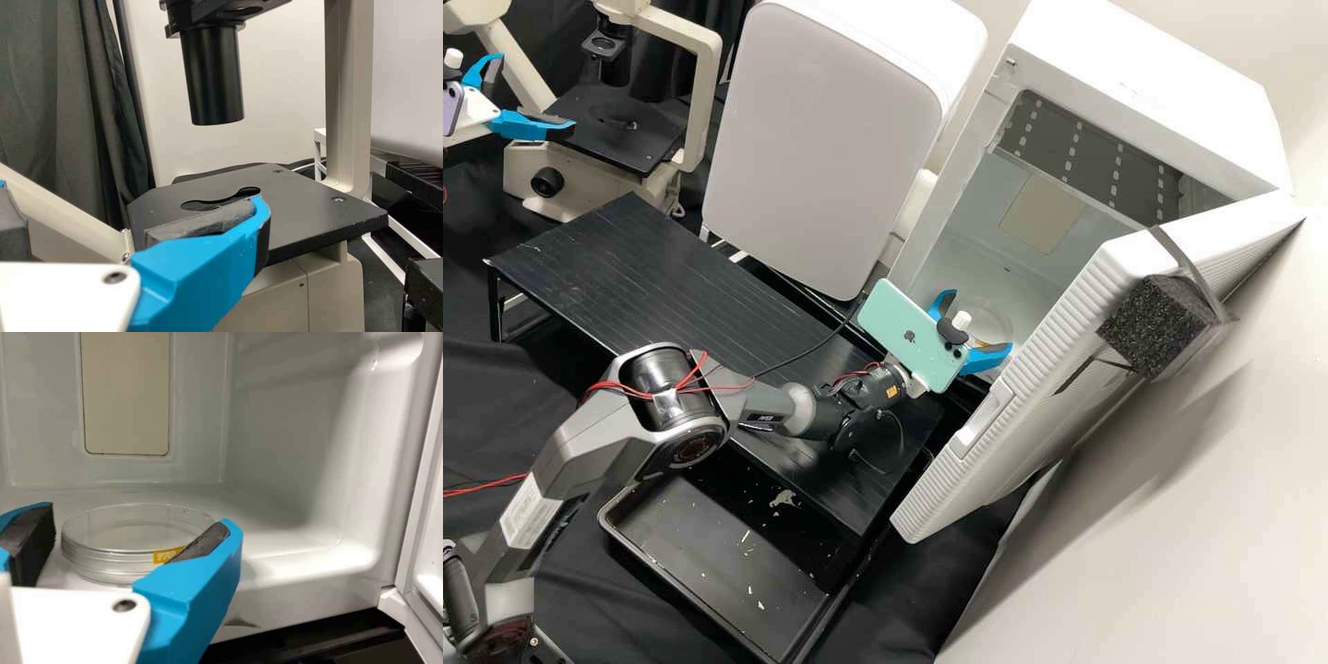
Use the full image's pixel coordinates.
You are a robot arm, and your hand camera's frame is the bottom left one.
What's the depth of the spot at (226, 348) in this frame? 350 millimetres
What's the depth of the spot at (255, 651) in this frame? 164 millimetres
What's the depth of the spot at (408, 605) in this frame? 163 millimetres
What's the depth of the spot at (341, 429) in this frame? 193 millimetres
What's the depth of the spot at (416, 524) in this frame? 157 millimetres
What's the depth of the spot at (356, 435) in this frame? 181 millimetres
